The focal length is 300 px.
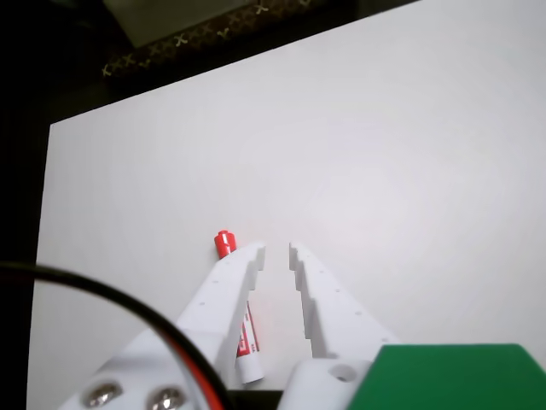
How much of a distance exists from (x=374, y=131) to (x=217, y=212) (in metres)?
0.175

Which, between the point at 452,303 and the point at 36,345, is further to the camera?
the point at 36,345

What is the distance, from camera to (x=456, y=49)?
0.302 metres

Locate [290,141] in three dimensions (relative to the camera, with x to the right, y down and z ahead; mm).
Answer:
(20, -71, 309)

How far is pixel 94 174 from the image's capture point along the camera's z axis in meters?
0.353

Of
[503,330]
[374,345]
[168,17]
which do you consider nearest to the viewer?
[374,345]

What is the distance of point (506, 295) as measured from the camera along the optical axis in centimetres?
21.7

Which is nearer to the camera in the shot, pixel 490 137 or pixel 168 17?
pixel 490 137

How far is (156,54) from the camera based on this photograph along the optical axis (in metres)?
0.611

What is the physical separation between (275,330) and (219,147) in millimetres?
196

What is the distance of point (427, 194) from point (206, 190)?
8.26 inches

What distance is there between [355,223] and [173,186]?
19.3 cm

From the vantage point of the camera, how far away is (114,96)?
64.0 centimetres

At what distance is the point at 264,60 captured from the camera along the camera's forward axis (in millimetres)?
358

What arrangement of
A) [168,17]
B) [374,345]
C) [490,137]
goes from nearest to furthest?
[374,345] < [490,137] < [168,17]

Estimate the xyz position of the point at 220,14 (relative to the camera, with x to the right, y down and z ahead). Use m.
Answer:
(-0.104, -0.396, 0.604)

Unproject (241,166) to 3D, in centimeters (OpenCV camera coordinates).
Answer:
(-3.2, -4.5, 31.2)

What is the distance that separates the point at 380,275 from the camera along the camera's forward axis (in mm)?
244

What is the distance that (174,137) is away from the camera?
1.135 feet

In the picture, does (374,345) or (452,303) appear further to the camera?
(452,303)

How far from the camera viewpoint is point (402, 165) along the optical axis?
272mm

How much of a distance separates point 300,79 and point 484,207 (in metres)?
0.222

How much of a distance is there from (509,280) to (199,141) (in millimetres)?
313
